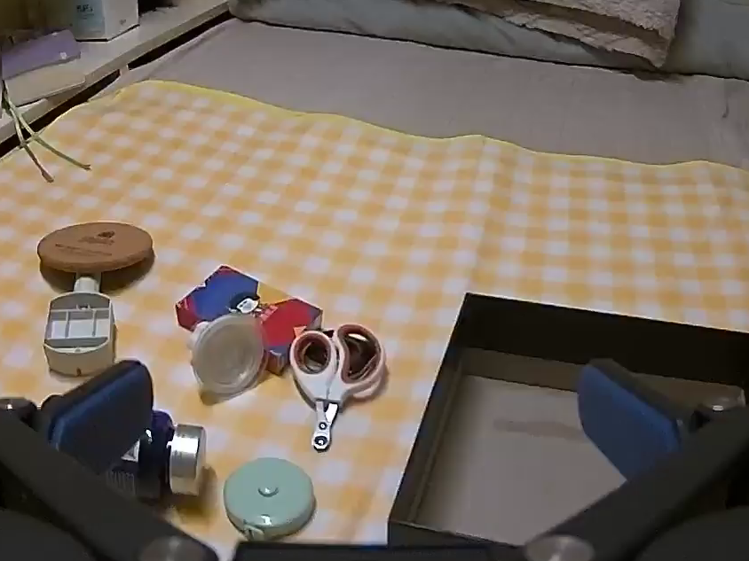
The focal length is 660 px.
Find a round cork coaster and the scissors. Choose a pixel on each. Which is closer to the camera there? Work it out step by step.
Round cork coaster: at (82, 249), depth ≈ 47.4 cm
Scissors: at (339, 364), depth ≈ 39.7 cm
Depths: 39.7 < 47.4
Closer: scissors
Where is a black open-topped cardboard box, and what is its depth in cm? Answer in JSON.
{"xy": [501, 464], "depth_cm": 33.9}
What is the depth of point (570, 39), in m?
0.907
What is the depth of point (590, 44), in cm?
88.9
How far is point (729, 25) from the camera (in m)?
0.859
